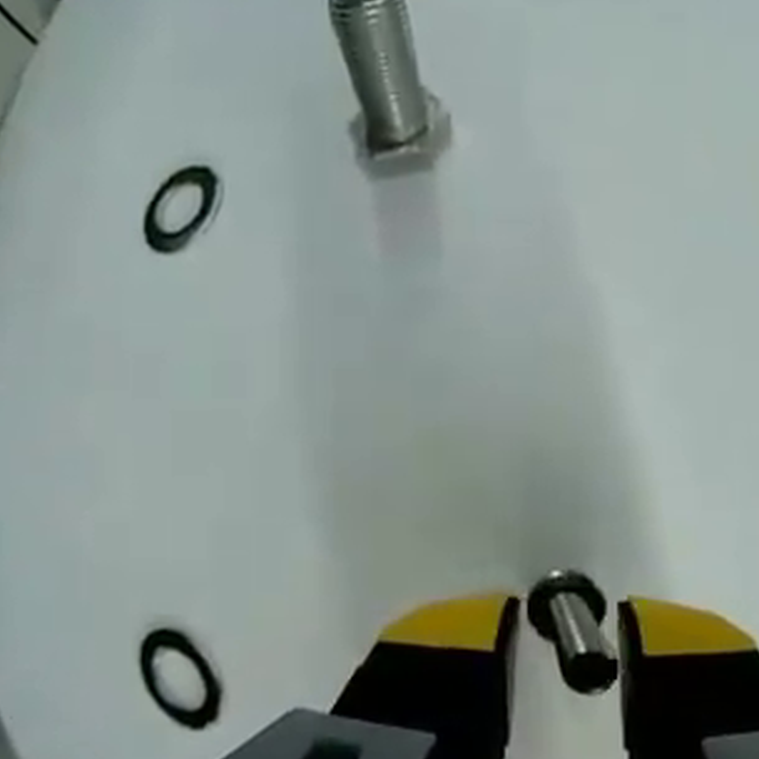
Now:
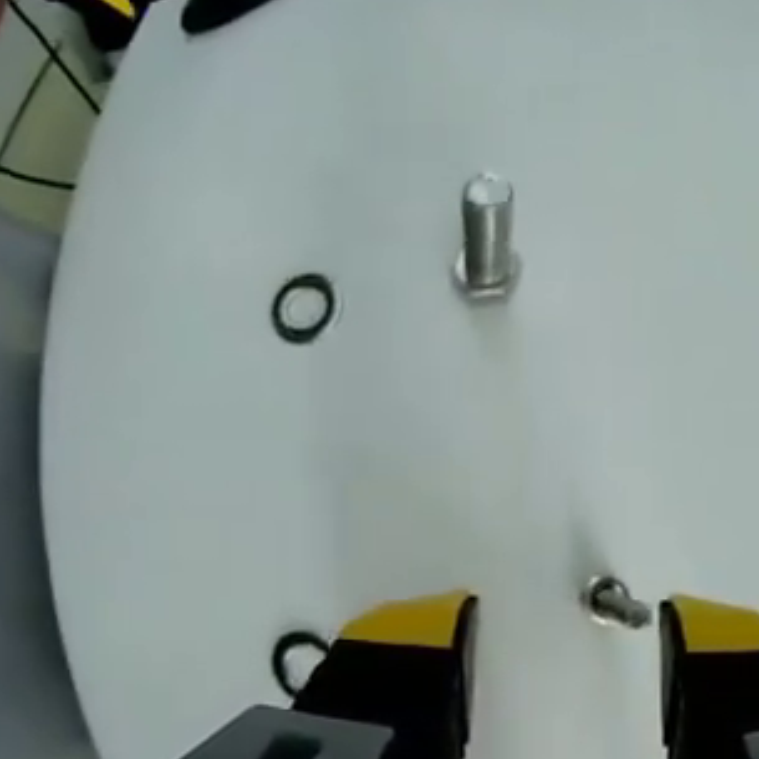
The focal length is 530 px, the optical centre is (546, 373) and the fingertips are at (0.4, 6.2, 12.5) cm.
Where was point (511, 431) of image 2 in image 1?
[432, 346]
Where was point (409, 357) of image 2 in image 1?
[298, 250]
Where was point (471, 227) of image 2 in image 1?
[354, 52]
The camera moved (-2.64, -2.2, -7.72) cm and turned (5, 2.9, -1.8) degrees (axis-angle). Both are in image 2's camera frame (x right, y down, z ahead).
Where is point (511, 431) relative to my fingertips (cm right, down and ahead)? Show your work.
Same point in image 1: (432, 346)
Lens distortion: small
Without the rotation = (432, 346) rotated by (-5, -2.9, 1.8) degrees = (404, 388)
Disparity in x = 404 − 511 = -107 px
Pixels from centre = 404 − 546 = -142 px
Depth = (focal length × move right − pixels from centre × move ahead) / disparity = (530 × (-2.64) − (-142) × (-7.72)) / (-107) = (-1399.2 − 1096.24) / (-107) = -2495.44 / (-107) = 23.3 cm
Right of the camera = (x − centre x) × depth / focal length = (511 − 546) × 23.3 / 530 = -1.5 cm
Down from the camera = (y − centre y) × depth / focal length = (431 − 373) × 23.3 / 530 = 2.5 cm
From the fingertips = (right, down, depth) − fingertips = (-1.5, 2.5, 23.3) − (0.4, 6.2, 12.5) = (-1.9, -3.7, 10.8) cm
Is that point where the fingertips would close? no
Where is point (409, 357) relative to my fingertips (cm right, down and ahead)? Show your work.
Same point in image 1: (298, 250)
Lens distortion: too large to triangulate
Depth by eye ≈ 23.0 cm
Right of the camera ≈ -6.1 cm
Down from the camera ≈ -0.7 cm
From the fingertips = (right, down, depth) − fingertips = (-6.1, -0.7, 23.0) − (0.4, 6.2, 12.5) = (-6.5, -6.9, 10.5) cm
Is that point where the fingertips would close? no
